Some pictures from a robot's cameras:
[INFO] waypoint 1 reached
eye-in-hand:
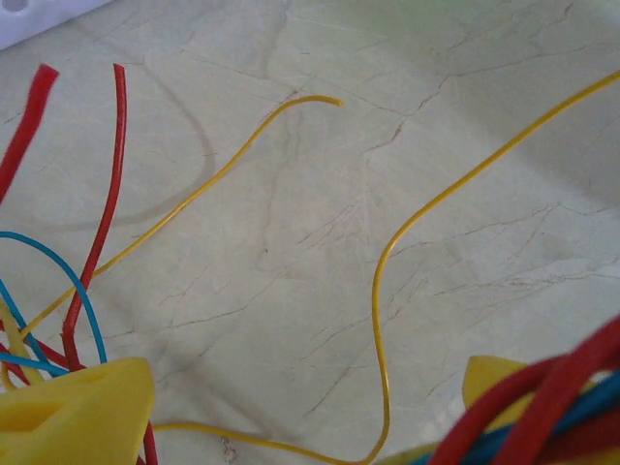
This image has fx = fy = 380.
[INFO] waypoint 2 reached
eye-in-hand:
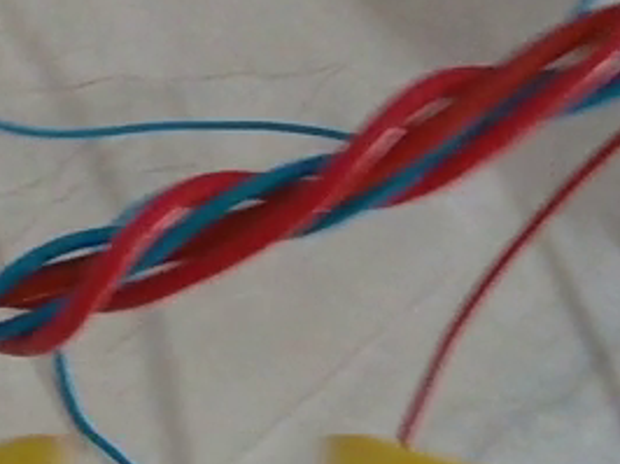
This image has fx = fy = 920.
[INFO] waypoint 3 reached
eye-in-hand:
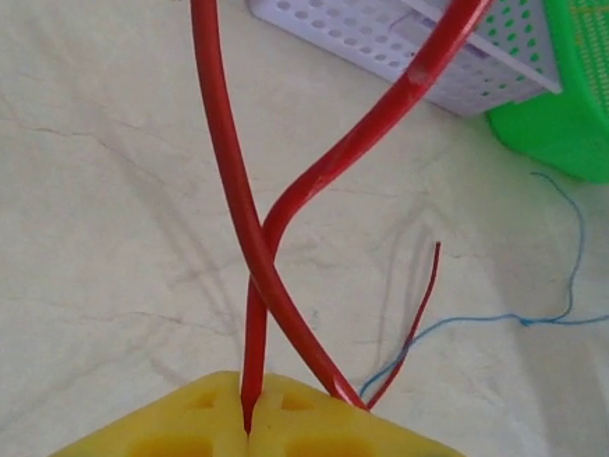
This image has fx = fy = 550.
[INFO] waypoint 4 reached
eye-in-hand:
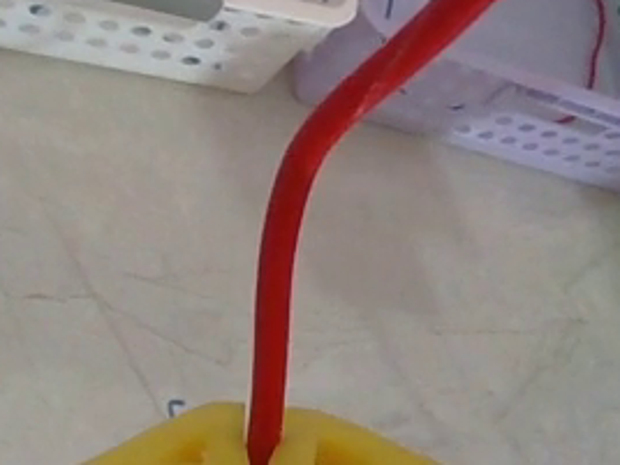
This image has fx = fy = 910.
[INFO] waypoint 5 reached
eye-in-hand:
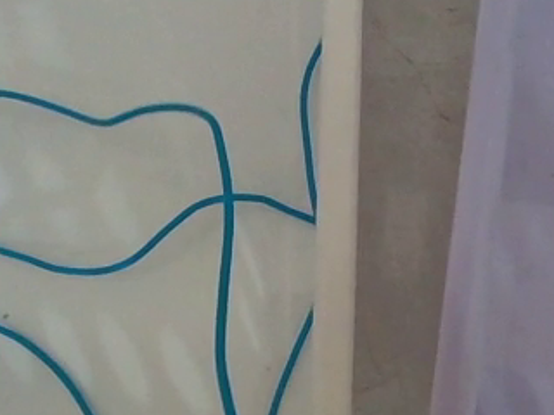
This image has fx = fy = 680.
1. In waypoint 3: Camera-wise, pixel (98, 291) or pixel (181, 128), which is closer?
pixel (98, 291)
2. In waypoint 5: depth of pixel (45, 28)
19.8cm
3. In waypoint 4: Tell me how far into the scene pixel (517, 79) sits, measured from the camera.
41.8cm
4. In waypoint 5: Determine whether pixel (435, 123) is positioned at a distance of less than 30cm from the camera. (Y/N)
Y
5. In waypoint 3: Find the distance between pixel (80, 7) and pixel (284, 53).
14.2cm
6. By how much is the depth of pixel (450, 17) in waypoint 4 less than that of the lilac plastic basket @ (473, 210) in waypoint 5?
10.4cm
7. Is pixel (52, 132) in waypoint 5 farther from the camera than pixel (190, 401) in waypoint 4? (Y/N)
N
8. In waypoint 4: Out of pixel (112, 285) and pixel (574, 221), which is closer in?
pixel (112, 285)
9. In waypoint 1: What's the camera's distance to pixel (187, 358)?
15.1cm
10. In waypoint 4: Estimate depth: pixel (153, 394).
35.9cm
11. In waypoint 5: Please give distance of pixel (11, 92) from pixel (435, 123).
11.5cm
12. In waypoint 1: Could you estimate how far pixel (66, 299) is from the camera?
15.0cm
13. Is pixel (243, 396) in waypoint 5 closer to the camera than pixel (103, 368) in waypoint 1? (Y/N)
N
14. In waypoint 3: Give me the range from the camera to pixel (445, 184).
45.0cm
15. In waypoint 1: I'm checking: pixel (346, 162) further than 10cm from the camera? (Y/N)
Y
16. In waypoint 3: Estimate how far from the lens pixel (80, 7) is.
27.6cm
